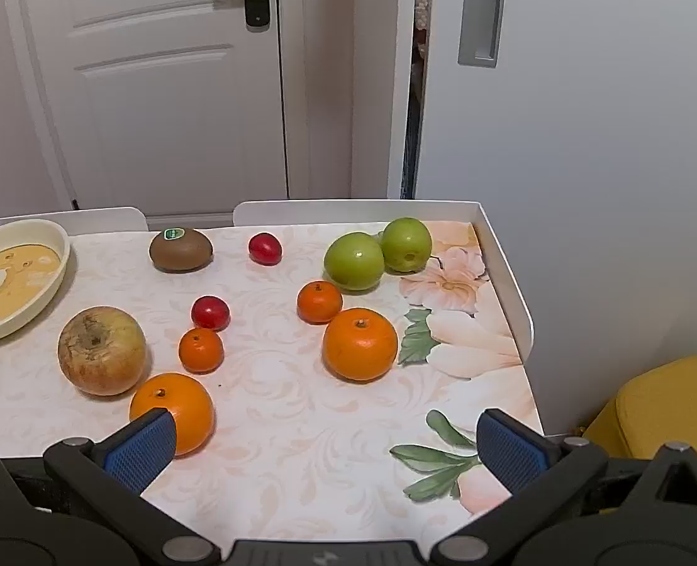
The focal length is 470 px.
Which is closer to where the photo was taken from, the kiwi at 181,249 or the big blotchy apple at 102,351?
The big blotchy apple.
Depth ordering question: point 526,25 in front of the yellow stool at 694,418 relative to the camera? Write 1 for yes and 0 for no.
1
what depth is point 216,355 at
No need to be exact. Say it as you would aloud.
Thirty-five centimetres.
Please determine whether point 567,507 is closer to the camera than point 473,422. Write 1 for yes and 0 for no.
1
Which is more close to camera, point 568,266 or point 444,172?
Point 444,172.
